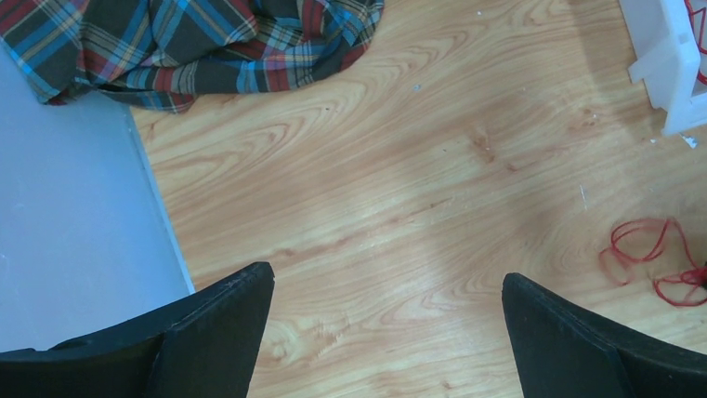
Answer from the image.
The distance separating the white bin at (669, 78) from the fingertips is 26.8 centimetres.
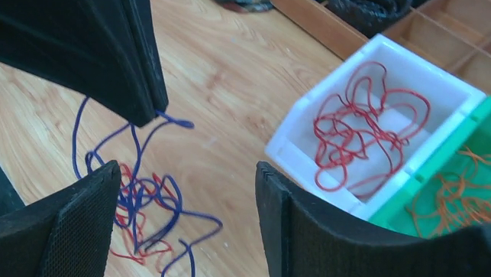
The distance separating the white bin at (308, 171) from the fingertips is 21.9 centimetres.
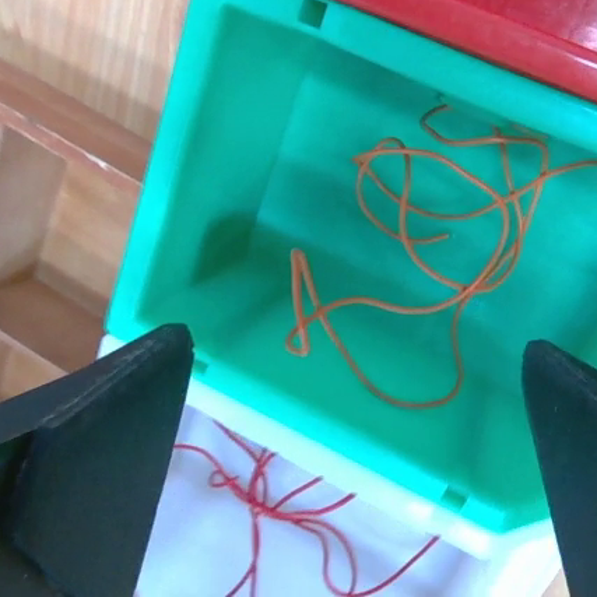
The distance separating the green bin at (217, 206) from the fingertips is 9.0 centimetres.
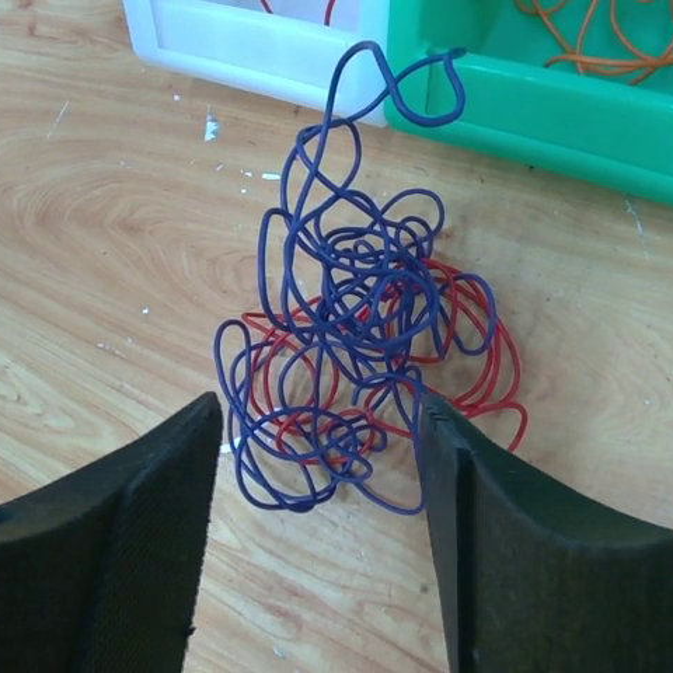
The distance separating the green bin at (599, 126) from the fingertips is 11.4 centimetres.
